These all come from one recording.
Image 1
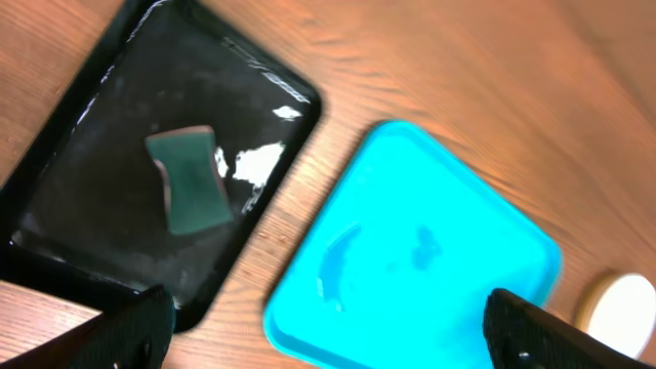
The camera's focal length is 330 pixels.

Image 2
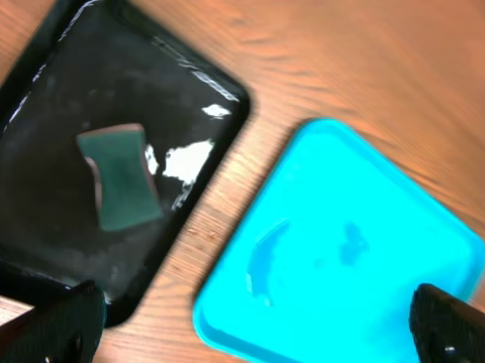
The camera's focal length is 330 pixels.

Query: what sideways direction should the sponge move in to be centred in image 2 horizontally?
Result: Right
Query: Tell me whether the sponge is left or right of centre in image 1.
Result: Left
